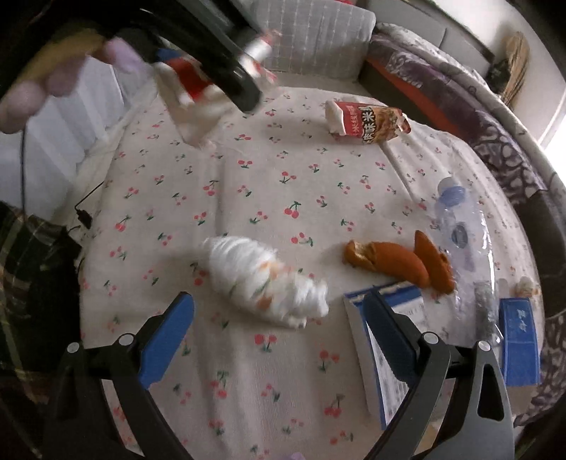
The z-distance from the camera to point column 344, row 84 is 39.1in.
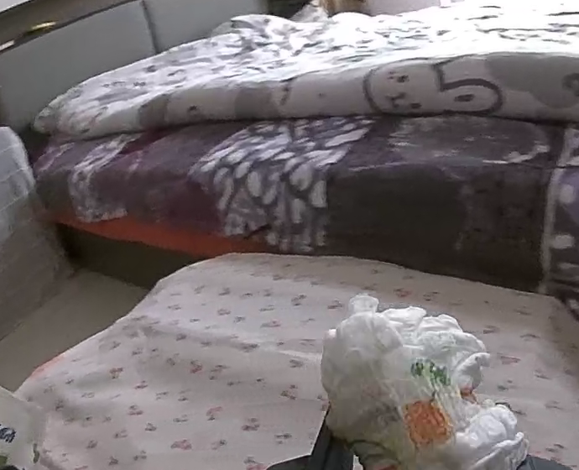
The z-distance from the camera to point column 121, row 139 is 49.4in.
